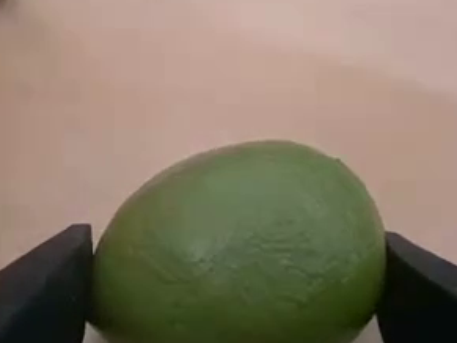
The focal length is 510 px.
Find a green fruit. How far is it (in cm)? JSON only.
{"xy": [241, 272], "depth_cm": 8.2}
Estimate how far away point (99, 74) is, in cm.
14.0
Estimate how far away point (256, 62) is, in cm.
14.0
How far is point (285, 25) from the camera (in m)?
0.143
